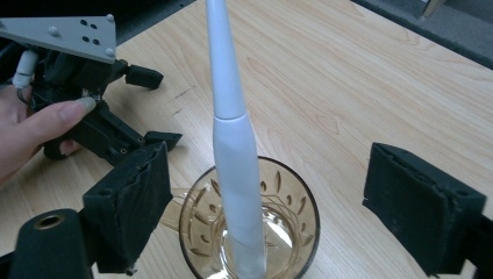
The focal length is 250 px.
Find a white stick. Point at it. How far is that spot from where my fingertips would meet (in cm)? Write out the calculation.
Where the fingertips would meet: pixel (266, 154), depth ≈ 11.2 cm
White stick: pixel (235, 147), depth ≈ 12.3 cm
Ahead = object depth − fingertip depth = 12.3 − 11.2 = 1.1 cm
Right of the fingertips ≈ -1.4 cm
Down from the fingertips ≈ -0.3 cm
Straight-line distance = √(ahead² + right² + down²) = √(1.1² + (-1.4)² + (-0.3)²) = 1.8 cm
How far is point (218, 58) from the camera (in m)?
0.11
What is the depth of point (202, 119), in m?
0.30
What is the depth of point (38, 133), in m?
0.20
